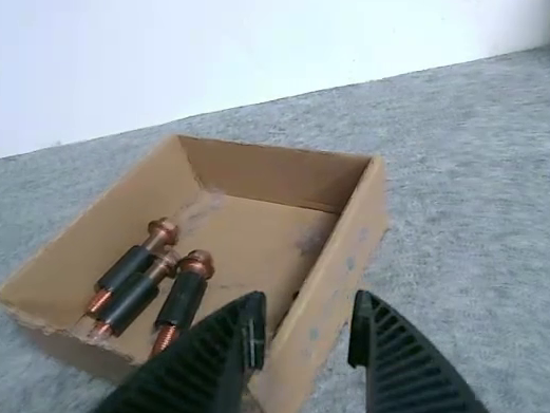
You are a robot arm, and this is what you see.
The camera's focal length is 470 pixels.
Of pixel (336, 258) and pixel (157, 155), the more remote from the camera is pixel (157, 155).
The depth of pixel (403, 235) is twenty-nine centimetres.
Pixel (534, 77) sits forty-two centimetres from the camera.
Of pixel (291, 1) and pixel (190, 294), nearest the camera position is pixel (190, 294).
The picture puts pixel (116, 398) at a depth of nine centimetres.
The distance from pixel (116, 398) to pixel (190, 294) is nineteen centimetres.
